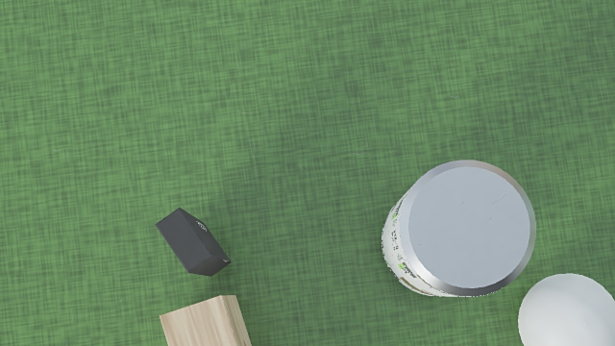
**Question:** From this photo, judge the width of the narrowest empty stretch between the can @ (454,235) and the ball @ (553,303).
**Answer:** About 2.5 cm

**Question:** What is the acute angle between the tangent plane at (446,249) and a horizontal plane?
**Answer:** About 0°

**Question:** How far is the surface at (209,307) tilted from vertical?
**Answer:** About 90°

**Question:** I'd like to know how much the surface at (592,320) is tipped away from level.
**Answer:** About 11°

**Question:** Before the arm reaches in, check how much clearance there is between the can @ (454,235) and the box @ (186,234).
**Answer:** About 9.2 cm

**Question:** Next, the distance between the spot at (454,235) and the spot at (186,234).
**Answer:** About 13.1 cm

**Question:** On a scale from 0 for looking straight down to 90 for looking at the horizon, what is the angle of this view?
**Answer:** About 8°

